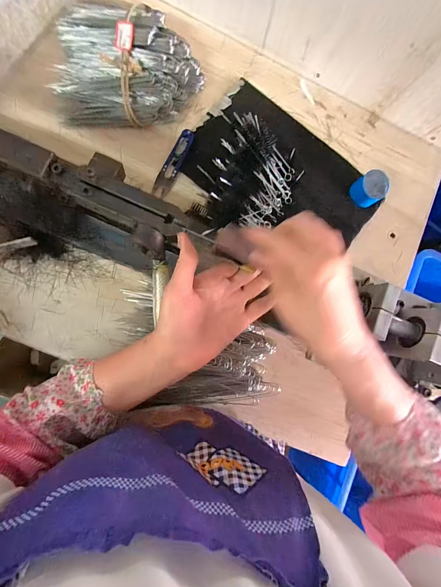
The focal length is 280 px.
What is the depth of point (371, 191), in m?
0.446
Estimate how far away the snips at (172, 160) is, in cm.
44.0
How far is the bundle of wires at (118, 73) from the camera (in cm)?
42.4
